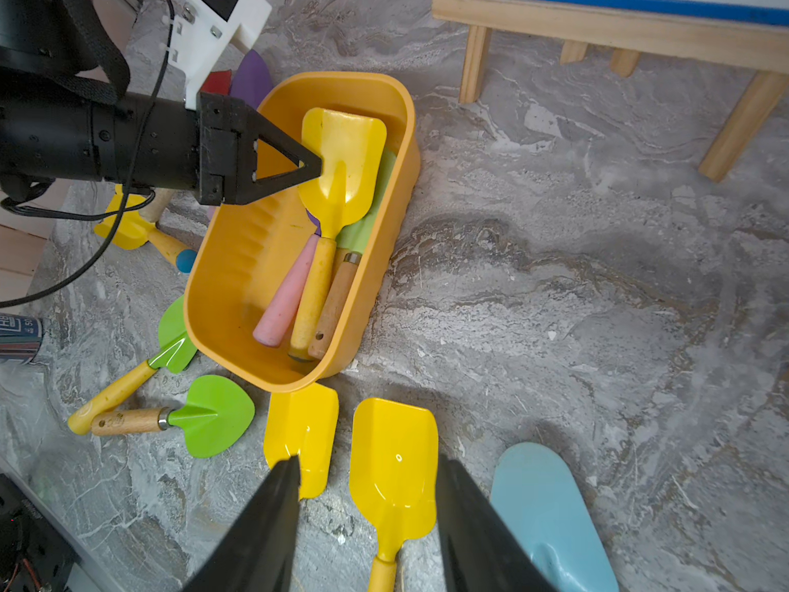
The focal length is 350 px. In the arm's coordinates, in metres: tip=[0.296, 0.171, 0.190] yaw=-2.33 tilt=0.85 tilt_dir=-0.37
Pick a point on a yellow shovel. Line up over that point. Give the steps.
Yellow shovel: pixel (395, 430)
Where the gripper would land: (470, 427)
Error right in the image ≈ -0.053 m
Error up in the image ≈ -0.002 m
Image right, in the arm's axes = (cos(yaw), sin(yaw)) = (cos(-2.33), sin(-2.33)) = (-0.688, -0.725)
Image up, in the arm's axes = (-sin(yaw), cos(yaw)) = (0.725, -0.688)
Move = error right × image right + error up × image up = -0.053 × (-0.688, -0.725) + (-0.002) × (0.725, -0.688) = (0.035, 0.040) m
Target = tip + move = (0.296, 0.171) + (0.035, 0.040) = (0.331, 0.211) m
Length of the move = √(0.035² + 0.040²) = 0.053 m
Already lined up (within 0.02 m)? 0.053 ≥ 0.02, so no
